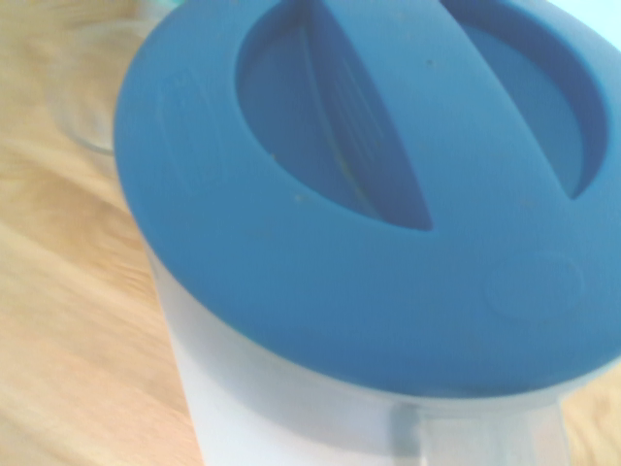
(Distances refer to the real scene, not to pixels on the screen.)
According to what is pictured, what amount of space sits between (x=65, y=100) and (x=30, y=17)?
0.257 feet

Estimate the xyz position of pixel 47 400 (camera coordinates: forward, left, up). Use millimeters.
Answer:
(388, 173, -113)

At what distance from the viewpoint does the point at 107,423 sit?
15.30 inches

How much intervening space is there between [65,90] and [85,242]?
4.85 inches

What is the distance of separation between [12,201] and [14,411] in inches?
5.74

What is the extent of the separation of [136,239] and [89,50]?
0.160m

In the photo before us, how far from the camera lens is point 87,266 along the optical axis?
1.372 ft

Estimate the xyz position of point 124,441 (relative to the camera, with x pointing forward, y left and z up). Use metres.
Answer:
(0.387, 0.122, -0.139)

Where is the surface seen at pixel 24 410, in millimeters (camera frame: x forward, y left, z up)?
(385, 186, -118)

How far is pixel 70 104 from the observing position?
1.487 ft

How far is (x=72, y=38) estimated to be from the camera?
1.537 feet

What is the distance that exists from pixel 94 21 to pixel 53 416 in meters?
0.301

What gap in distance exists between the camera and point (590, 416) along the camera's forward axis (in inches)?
17.03

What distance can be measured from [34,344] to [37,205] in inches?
3.91

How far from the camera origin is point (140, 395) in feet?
1.304

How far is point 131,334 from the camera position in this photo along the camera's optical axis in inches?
16.10

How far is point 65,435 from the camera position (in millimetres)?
383

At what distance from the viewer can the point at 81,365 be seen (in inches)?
15.66
